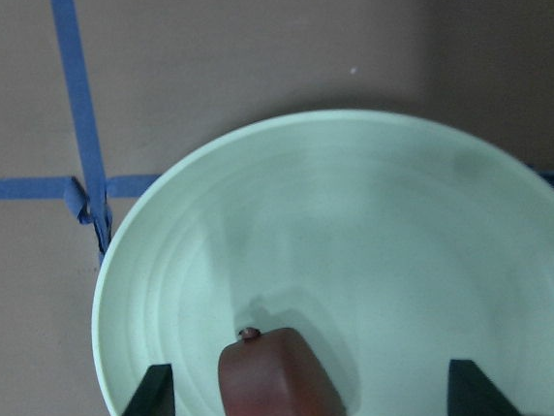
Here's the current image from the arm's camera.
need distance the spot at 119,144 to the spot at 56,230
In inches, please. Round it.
2 inches
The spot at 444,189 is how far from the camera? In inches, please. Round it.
7 inches
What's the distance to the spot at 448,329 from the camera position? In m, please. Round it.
0.19 meters
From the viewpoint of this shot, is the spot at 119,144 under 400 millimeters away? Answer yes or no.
Yes
